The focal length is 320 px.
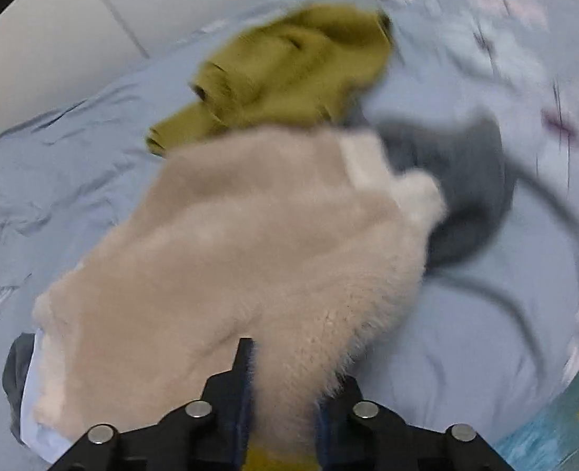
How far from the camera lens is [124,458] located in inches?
2.19

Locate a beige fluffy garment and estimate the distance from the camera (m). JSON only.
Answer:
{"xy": [251, 250], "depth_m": 0.161}

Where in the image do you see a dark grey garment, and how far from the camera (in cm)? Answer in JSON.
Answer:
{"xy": [461, 176], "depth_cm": 19.1}

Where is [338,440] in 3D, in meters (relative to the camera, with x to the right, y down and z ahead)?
(0.013, 0.050, 0.068)

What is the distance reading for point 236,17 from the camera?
0.61m

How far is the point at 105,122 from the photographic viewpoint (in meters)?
0.54

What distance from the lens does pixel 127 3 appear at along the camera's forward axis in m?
0.69

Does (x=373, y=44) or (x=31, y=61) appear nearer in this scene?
(x=373, y=44)

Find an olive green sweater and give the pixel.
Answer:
(298, 66)

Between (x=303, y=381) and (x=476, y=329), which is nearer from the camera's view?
(x=303, y=381)

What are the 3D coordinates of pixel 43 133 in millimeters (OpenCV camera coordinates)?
(-646, -286, 647)

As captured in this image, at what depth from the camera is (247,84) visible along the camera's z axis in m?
0.33

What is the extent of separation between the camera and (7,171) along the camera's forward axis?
1.898 ft

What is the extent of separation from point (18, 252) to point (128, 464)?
0.61 metres

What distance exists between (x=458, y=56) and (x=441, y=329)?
0.32 meters

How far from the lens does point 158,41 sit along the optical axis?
0.83m

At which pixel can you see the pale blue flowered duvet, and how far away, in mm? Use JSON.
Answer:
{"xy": [35, 208], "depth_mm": 484}

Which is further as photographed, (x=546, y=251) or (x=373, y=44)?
(x=373, y=44)

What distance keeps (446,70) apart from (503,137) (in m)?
0.13

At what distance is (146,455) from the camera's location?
58 millimetres

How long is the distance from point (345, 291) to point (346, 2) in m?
0.59
